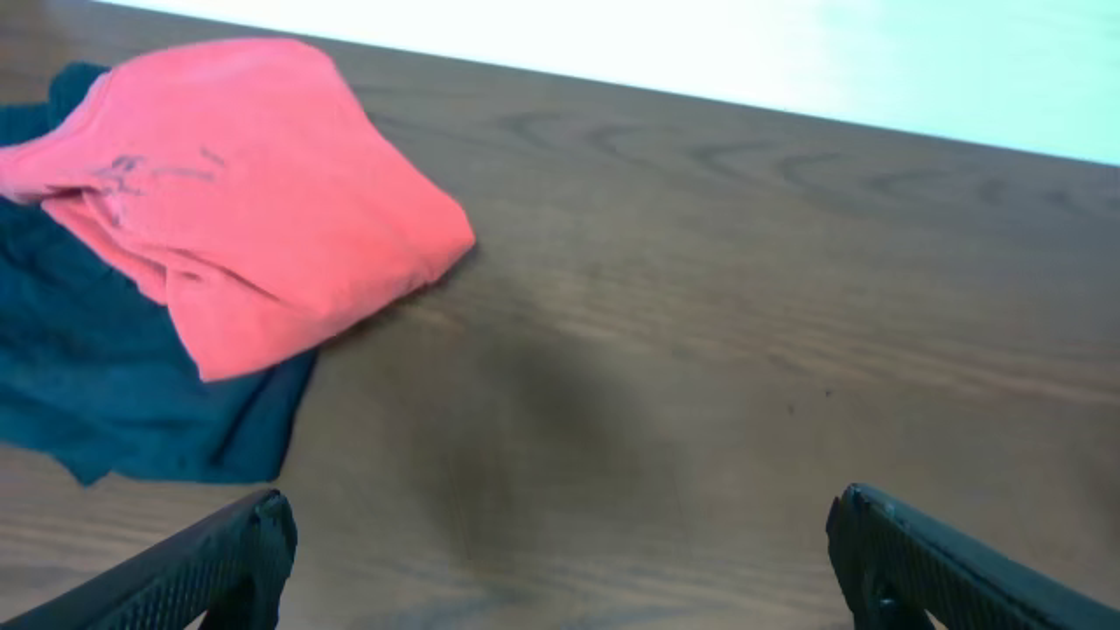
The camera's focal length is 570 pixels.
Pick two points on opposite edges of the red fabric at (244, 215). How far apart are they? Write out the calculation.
Physical size ≈ 23.4 cm
Opposite edges: (114, 68), (343, 328)
Apparent size = √((343 - 114)² + (328 - 68)²) = 346 px
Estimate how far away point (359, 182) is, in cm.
38.1
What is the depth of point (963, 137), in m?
0.665
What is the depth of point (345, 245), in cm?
35.4
